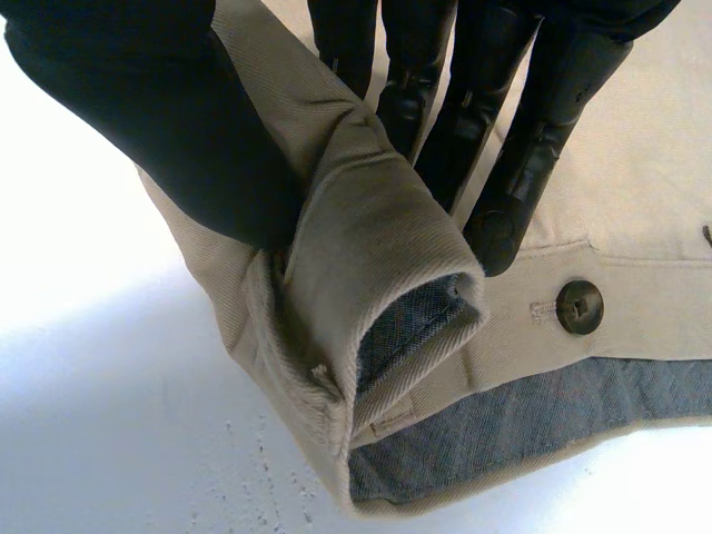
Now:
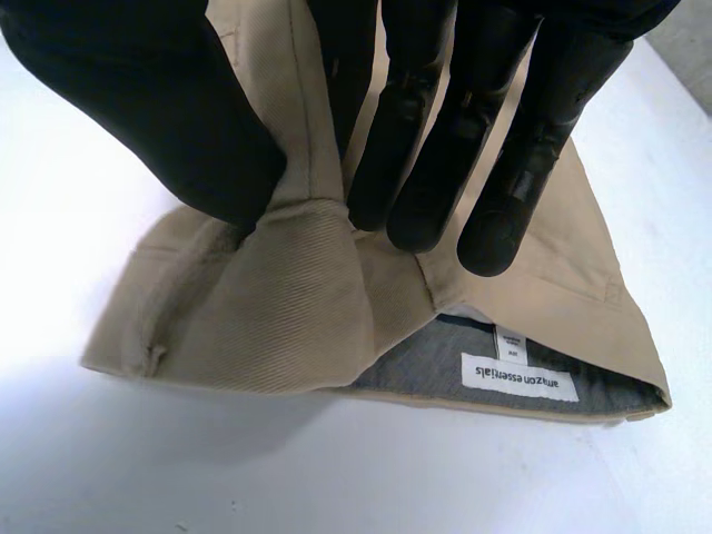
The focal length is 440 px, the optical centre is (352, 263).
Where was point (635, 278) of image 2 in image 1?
out of view
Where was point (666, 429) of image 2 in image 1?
out of view
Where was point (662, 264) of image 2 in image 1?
out of view
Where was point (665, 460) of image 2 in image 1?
out of view
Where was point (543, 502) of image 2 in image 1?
out of view
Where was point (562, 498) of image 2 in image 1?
out of view
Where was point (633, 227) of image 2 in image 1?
out of view
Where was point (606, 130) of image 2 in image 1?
out of view
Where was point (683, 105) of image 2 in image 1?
out of view
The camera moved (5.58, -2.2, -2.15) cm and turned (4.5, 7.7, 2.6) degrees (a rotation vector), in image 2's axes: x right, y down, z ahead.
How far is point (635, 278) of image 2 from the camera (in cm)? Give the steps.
Match in image 1: out of view, so can't triangulate
Depth: about 32.6 cm
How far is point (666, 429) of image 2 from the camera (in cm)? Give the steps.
Match in image 1: out of view, so can't triangulate
Depth: about 26.1 cm
